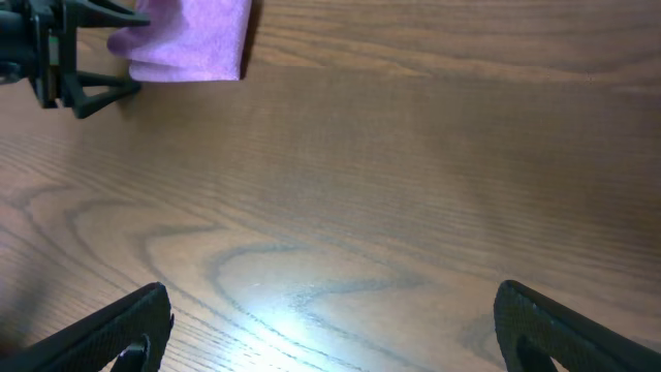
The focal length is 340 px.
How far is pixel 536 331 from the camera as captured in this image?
77 mm

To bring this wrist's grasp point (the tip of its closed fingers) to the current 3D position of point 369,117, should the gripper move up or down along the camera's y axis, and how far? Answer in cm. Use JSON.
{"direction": "up", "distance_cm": 9.9}

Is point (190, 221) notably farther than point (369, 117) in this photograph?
Yes

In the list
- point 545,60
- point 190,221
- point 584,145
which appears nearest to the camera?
point 584,145

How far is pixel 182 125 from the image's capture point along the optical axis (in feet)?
1.243

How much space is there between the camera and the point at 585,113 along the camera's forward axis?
0.267 meters

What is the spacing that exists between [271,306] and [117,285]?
180mm

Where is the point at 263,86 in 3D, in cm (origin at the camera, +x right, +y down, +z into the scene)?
(-6.8, -10.6, 36.0)

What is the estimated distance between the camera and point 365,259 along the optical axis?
0.288m

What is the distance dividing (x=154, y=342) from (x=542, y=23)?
14.27 inches

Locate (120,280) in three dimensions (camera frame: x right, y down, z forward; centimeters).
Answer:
(-22.1, 10.2, 35.4)

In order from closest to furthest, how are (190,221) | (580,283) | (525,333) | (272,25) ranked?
(525,333) → (580,283) → (190,221) → (272,25)

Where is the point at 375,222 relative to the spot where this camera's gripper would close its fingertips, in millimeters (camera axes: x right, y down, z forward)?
(42, -2, 198)

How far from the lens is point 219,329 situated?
1.018 ft

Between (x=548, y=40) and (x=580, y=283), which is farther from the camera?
(x=548, y=40)

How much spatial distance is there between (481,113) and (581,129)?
0.248ft

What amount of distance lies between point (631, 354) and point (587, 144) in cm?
26.2

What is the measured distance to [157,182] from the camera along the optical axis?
0.370 metres

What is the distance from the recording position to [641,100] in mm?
258

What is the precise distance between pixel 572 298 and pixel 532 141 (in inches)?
4.83

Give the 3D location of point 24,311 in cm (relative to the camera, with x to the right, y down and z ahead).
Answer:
(-34.7, 14.5, 38.0)

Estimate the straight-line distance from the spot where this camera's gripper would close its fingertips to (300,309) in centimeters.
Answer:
21.4

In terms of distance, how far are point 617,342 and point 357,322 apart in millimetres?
235

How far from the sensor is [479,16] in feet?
1.018

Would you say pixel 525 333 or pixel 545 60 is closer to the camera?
pixel 525 333

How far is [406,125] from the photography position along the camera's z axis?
1.005 ft

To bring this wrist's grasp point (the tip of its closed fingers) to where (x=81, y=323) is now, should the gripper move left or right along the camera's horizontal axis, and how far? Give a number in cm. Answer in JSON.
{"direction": "left", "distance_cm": 5.1}
